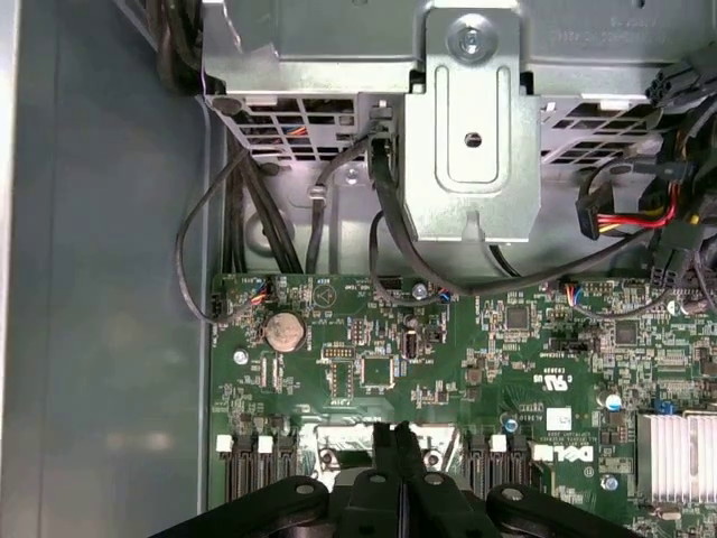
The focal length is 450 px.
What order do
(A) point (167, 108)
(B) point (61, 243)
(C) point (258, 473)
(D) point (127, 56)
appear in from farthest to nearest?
(C) point (258, 473)
(A) point (167, 108)
(D) point (127, 56)
(B) point (61, 243)

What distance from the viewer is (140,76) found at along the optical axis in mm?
166

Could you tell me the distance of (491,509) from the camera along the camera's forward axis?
103 millimetres

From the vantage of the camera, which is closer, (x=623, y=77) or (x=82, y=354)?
(x=82, y=354)

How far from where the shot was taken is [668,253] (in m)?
0.153

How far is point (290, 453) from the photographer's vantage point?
229 mm

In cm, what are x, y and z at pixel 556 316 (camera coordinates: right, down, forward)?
(10.8, 2.1, 24.0)

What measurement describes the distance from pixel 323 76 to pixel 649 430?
23.5cm

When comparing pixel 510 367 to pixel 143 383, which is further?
pixel 510 367

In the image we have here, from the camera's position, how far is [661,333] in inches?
9.42

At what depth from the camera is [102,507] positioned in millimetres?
145

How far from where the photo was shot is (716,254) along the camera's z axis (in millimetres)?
233

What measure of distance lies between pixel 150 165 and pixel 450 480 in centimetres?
15.7

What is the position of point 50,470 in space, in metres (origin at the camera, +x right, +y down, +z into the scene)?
(-0.084, 0.053, 0.121)

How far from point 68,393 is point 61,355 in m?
0.012

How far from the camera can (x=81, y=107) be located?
133 millimetres

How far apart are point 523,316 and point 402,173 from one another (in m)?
0.122
